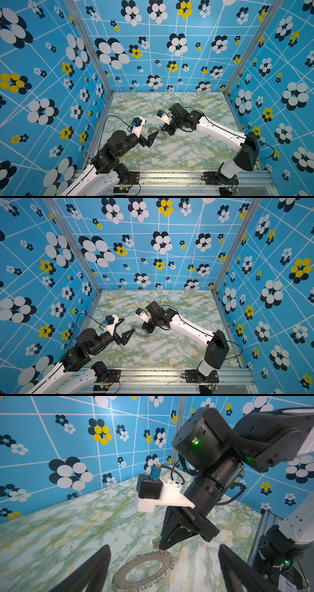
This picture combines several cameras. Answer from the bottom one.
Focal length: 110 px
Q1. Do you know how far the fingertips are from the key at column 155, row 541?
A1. approximately 13.1 cm

